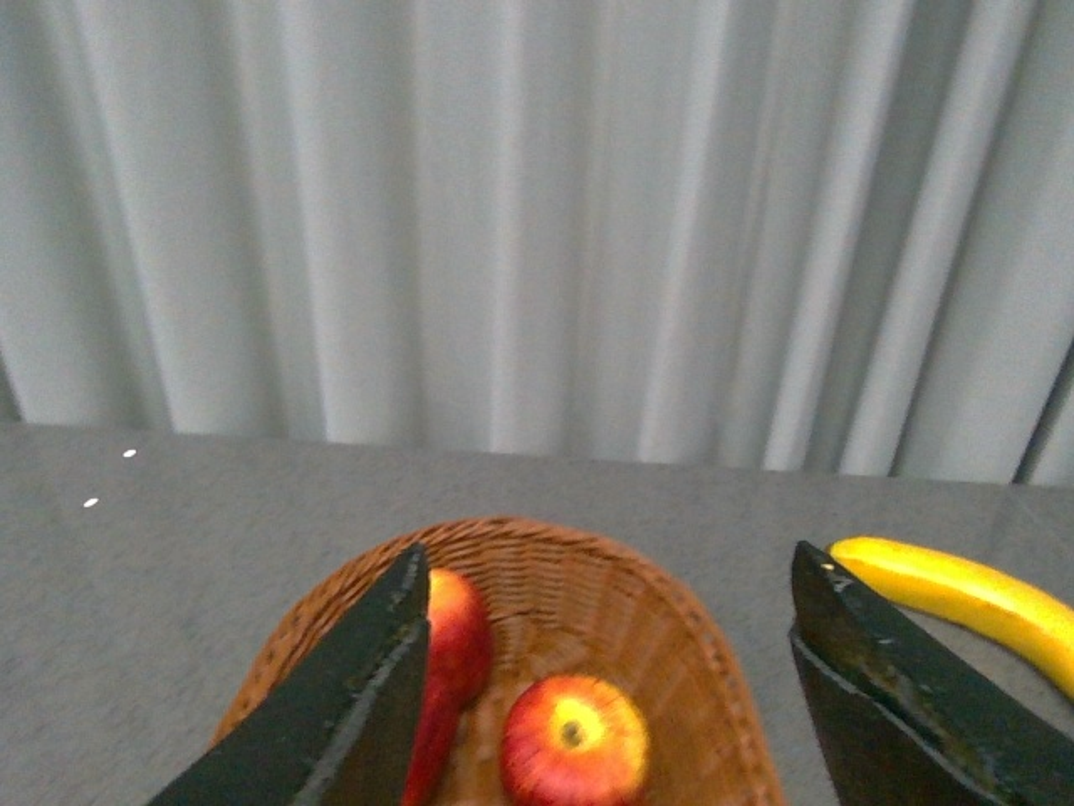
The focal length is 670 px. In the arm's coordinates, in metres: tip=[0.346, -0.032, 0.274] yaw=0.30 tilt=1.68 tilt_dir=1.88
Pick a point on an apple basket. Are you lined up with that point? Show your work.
Apple basket: at (554, 538)
Where the gripper would land if it went straight down: below the picture
Error right in the picture ≈ 0.012 m
Error up in the picture ≈ 0.261 m
Picture right, in the arm's axes = (cos(yaw), sin(yaw)) = (cos(0.30), sin(0.30)) = (0.955, 0.296)
Picture up, in the arm's axes = (-sin(yaw), cos(yaw)) = (-0.296, 0.955)
Move = error right * picture right + error up * picture up = 0.012 * (0.955, 0.296) + 0.261 * (-0.296, 0.955) = (-0.066, 0.253) m
New position = tip + move = (0.346, -0.032) + (-0.066, 0.253) = (0.280, 0.221) m
Length of the move = sqrt((-0.066)^2 + 0.253^2) = 0.261 m
Lined up (within 0.02 m)? 0.261 >= 0.02, so no
